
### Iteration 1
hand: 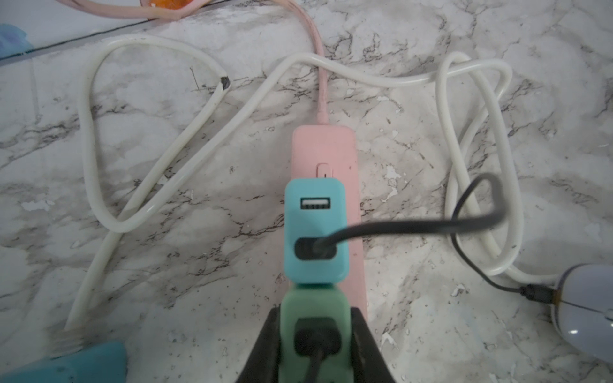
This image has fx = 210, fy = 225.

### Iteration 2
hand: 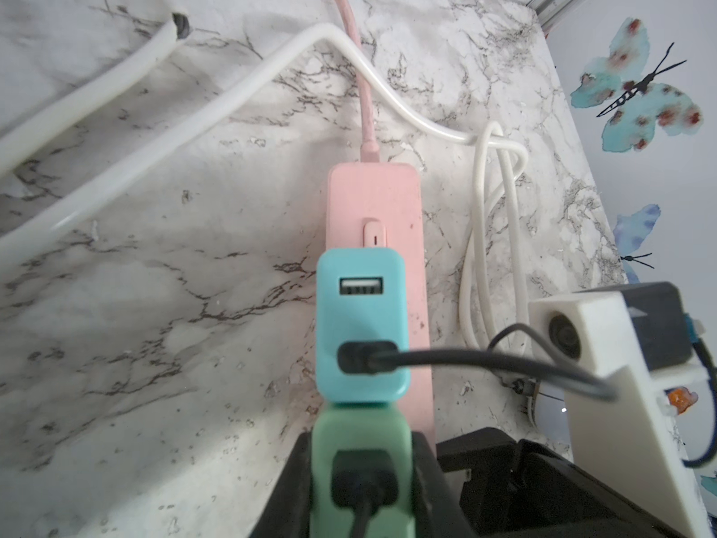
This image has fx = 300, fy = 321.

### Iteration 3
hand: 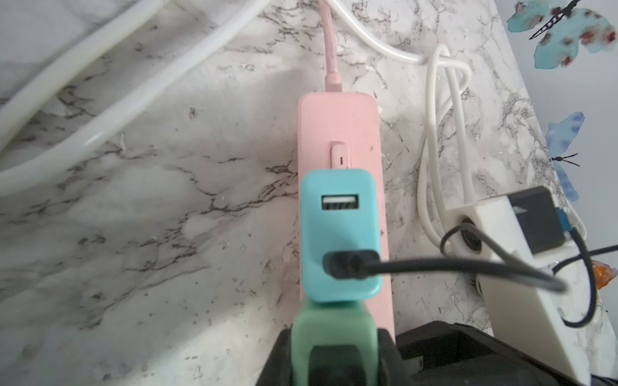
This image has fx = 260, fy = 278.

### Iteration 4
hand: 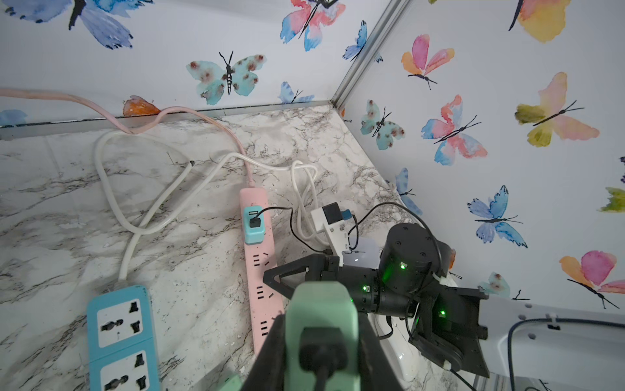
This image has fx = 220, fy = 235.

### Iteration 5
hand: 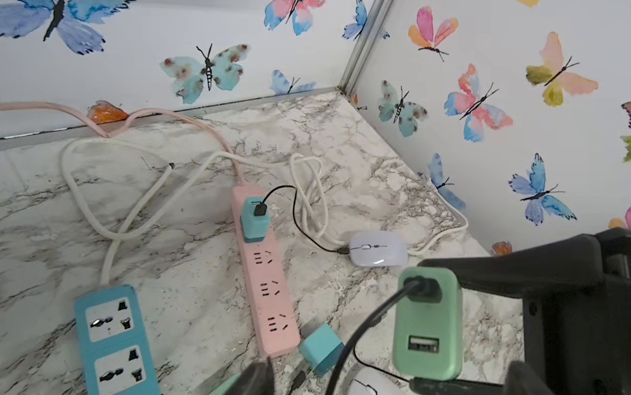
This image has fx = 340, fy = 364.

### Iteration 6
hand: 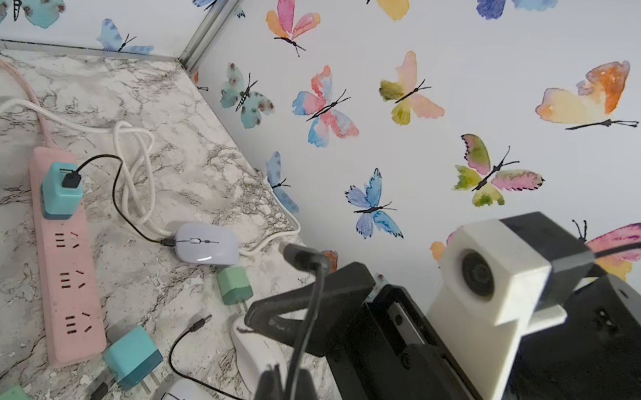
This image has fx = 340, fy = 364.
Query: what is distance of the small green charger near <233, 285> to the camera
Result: 48.4 cm.
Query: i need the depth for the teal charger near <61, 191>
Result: 30.2 cm.
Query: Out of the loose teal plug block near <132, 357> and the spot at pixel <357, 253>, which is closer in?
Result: The loose teal plug block near <132, 357>.
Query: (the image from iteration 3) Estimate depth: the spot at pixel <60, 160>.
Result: 11.1 cm.
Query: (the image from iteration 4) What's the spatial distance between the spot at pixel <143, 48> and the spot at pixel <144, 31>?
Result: 2.2 cm.
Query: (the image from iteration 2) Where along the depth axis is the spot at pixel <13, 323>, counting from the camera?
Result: 9.2 cm.
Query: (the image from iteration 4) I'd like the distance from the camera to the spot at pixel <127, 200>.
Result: 30.1 cm.
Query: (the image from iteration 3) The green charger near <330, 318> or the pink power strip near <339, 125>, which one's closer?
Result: The green charger.
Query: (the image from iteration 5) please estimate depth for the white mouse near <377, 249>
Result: 55.6 cm.
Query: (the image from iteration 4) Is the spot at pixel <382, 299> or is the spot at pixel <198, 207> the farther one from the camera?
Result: The spot at pixel <198, 207>.
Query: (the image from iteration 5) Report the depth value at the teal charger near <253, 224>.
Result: 46.0 cm.
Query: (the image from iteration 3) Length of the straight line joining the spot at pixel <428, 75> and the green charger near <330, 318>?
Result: 21.4 cm.
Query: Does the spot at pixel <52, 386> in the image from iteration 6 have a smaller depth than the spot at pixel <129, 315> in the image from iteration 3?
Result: No.
